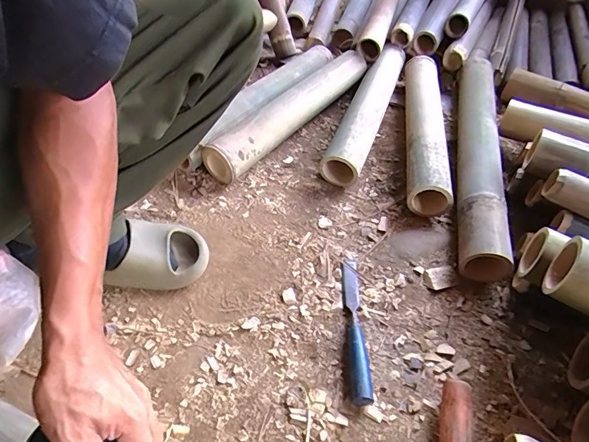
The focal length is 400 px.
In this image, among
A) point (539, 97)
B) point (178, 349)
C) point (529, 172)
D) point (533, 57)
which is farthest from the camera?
point (533, 57)

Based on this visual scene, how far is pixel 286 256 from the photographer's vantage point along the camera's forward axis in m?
0.648

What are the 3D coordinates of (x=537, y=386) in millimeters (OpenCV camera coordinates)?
(333, 228, 535)

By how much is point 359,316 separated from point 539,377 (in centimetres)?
26.1

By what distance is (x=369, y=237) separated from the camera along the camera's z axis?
0.685m

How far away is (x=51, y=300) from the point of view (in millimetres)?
303

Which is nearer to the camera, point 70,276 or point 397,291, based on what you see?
point 70,276

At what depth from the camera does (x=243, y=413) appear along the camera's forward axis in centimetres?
48.4

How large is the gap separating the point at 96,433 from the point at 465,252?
1.750 feet

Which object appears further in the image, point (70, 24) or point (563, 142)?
point (563, 142)

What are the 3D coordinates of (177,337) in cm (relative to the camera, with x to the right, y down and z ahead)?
(-15.7, 15.7, 54.7)

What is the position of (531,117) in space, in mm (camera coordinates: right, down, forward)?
(493, -216, 812)

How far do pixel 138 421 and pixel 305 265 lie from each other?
1.193ft

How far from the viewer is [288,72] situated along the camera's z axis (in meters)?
0.900

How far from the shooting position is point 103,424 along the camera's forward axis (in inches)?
11.58

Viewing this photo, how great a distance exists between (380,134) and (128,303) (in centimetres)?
60.5

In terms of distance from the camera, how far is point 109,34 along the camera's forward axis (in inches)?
10.96

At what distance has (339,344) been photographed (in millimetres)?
553

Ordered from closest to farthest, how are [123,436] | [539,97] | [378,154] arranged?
1. [123,436]
2. [378,154]
3. [539,97]

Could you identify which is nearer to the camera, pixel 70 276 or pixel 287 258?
pixel 70 276

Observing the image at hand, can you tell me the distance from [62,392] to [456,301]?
526mm

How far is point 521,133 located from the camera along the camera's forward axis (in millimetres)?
827

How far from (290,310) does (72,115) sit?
38.0cm
